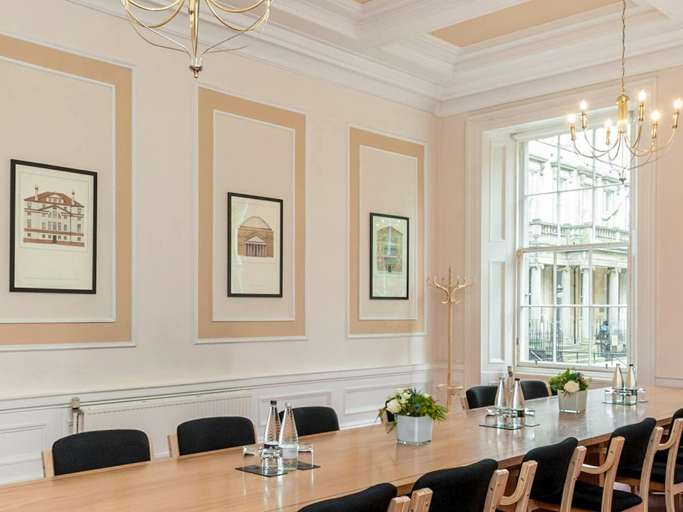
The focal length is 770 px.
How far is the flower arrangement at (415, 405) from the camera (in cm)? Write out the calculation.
Edges: (382, 410), (446, 410)
True size ≈ 29.0 cm
Size in the image = 446 - 382 = 64 px
Distance from the camera = focal length · true size / size in the image = 770 · 29.0 / 64 = 348.9 cm
